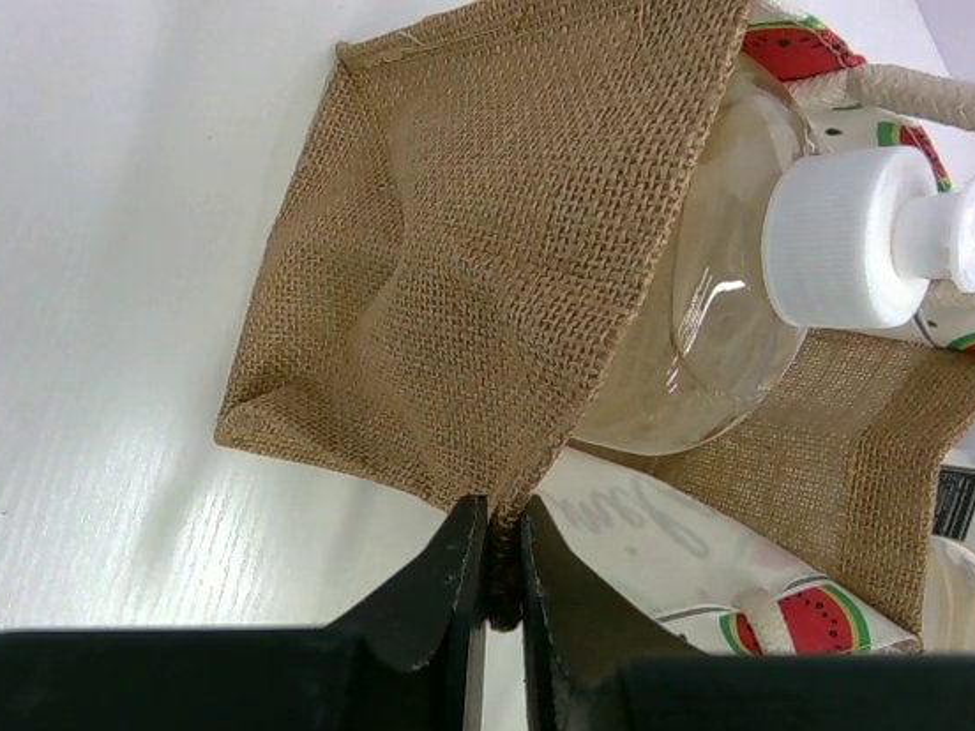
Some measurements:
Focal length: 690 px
The axial distance from the jaws to the white cap is 0.013 meters.
The left/right displacement of the canvas bag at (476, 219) relative to the tool tip is 0.006 meters left.
The side-to-side move that centers the gripper on the white cap is 0.057 meters right.
